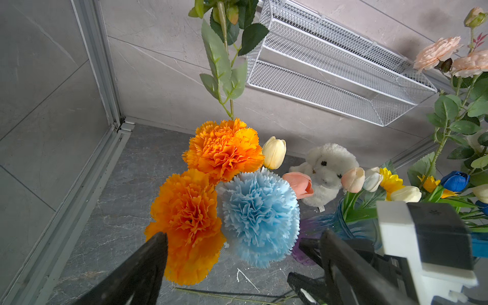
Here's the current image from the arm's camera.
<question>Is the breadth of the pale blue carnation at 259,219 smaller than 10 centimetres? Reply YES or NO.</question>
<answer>YES</answer>
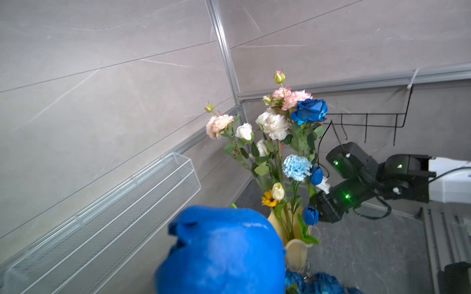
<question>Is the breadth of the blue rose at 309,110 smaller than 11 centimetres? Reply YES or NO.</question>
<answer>YES</answer>
